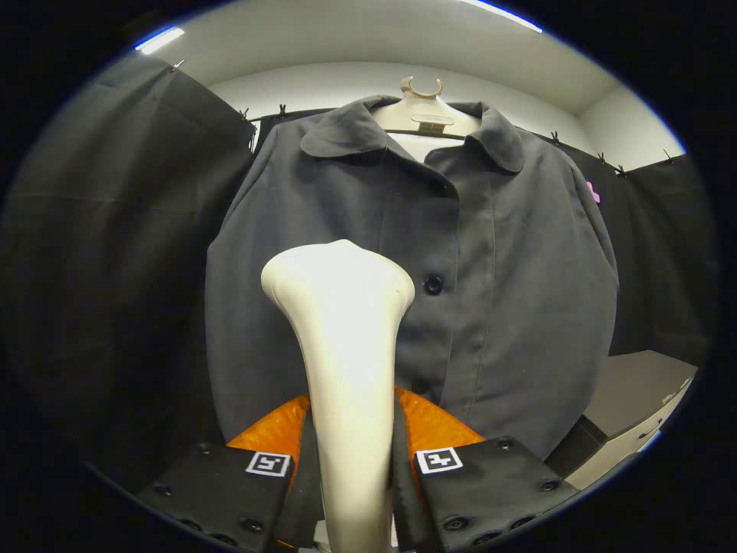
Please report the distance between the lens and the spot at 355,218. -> 21.6 centimetres
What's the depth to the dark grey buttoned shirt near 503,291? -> 20.0 centimetres
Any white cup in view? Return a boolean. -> false
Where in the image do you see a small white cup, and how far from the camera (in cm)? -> not visible
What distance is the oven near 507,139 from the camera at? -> not in frame
